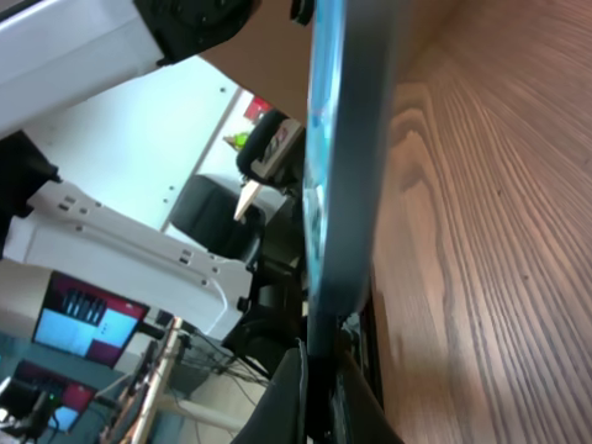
Find the distance between pixel (165, 162) and the camera. Answer in centimeters. Just the number. -> 253.4
Give me the depth of pixel (47, 40). Answer in centimeters. Just the number. -> 23.3
how far away is pixel (104, 173) from the camera in this shot
Answer in centimeters. Just the number. -> 256.9
